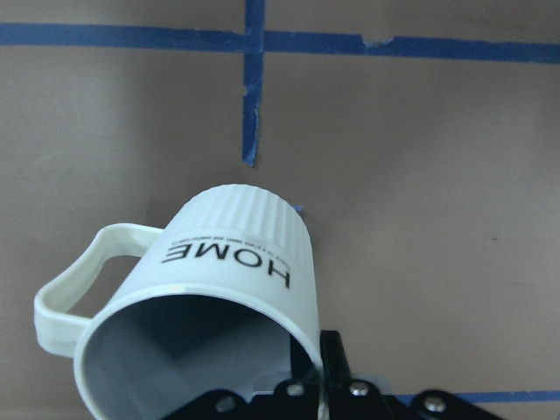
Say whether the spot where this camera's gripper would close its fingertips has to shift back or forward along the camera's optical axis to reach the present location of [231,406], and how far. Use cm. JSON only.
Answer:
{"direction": "back", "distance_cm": 5.6}

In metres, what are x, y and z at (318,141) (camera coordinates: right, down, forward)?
(0.019, -0.037, 0.218)

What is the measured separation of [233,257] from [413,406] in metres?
0.072

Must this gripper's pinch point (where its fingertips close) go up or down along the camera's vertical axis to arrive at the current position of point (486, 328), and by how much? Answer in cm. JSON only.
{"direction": "down", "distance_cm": 2.2}

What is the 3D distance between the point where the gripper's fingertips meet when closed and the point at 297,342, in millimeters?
21

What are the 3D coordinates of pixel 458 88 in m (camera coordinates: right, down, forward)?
(0.091, -0.063, 0.212)

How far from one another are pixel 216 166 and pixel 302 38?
79mm

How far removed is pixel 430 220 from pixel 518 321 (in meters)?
0.103

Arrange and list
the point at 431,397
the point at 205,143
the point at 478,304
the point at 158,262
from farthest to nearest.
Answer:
the point at 478,304, the point at 205,143, the point at 158,262, the point at 431,397

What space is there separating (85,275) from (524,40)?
24.4 cm

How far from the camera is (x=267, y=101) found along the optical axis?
8.22 inches

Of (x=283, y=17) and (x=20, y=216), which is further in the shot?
(x=20, y=216)

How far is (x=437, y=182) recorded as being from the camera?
0.755 feet

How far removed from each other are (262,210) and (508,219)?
0.156 m

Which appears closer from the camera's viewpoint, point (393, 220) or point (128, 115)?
point (128, 115)

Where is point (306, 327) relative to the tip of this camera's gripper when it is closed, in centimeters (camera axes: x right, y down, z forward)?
(-0.4, -1.9, -2.6)

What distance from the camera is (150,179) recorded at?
221 mm

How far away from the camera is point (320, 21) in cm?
19.6

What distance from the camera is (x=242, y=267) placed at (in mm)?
138

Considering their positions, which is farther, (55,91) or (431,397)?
(55,91)

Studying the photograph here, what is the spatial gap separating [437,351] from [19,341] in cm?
27.2

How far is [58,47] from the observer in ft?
0.637

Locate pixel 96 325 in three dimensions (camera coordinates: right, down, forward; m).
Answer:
(-0.060, 0.038, 0.130)

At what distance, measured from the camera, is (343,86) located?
0.208 m

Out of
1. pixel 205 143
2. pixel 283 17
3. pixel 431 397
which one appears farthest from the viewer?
pixel 205 143

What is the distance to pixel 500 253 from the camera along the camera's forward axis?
250 millimetres

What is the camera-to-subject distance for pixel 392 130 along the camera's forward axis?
218 millimetres
